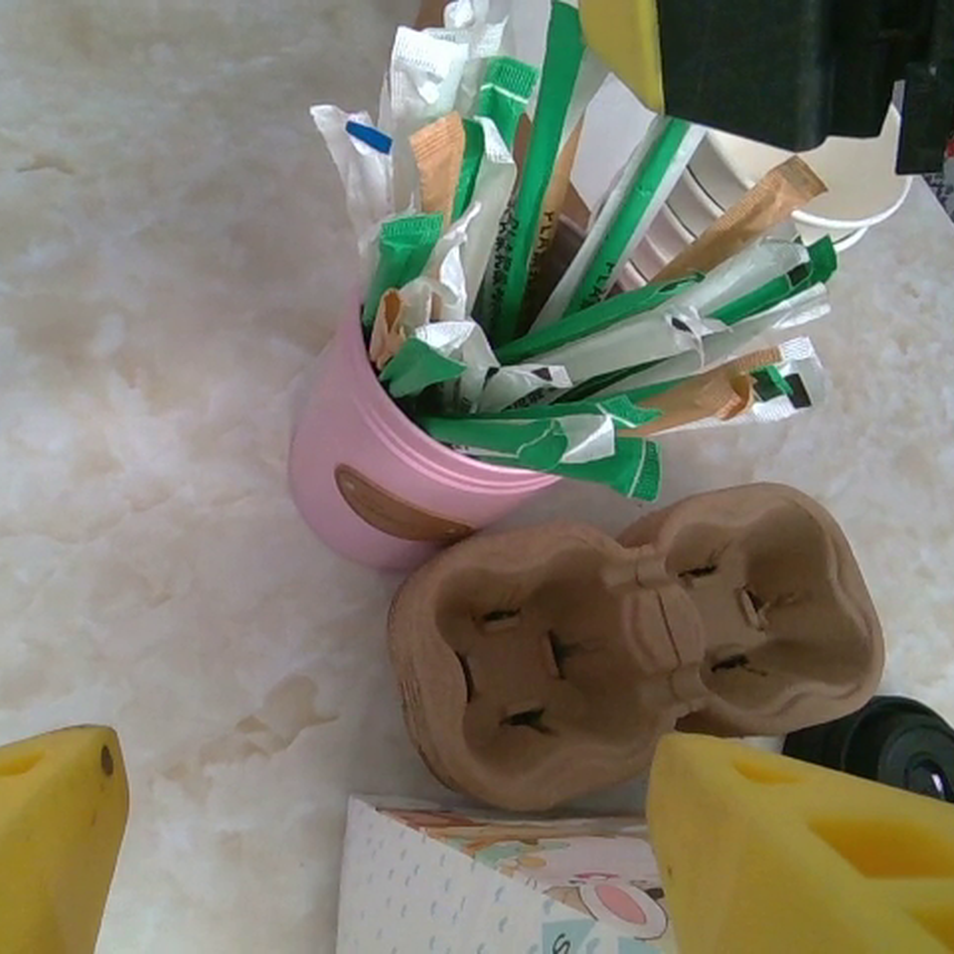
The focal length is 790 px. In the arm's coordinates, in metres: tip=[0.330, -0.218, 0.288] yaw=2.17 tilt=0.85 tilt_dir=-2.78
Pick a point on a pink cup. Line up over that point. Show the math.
Pink cup: pixel (358, 479)
Where the gripper would land: (220, 775)
Offset right in the image: about 0.036 m
Offset up in the image: about 0.105 m
Image right, in the arm's axes = (cos(yaw), sin(yaw)) = (cos(2.17), sin(2.17)) = (-0.564, 0.826)
Image up, in the arm's axes = (-sin(yaw), cos(yaw)) = (-0.826, -0.564)
Move = offset right * image right + offset up * image up = 0.036 * (-0.564, 0.826) + 0.105 * (-0.826, -0.564) = (-0.107, -0.029) m
New position = tip + move = (0.330, -0.218) + (-0.107, -0.029) = (0.223, -0.247) m
Distance to move = sqrt((-0.107)^2 + (-0.029)^2) = 0.111 m
Already lined up (within 0.02 m)? 0.111 >= 0.02, so no
